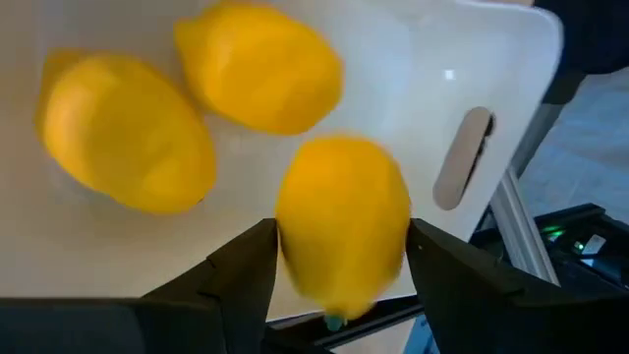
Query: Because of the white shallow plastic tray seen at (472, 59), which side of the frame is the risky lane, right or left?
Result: right
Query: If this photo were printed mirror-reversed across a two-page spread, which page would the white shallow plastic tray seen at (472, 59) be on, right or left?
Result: left
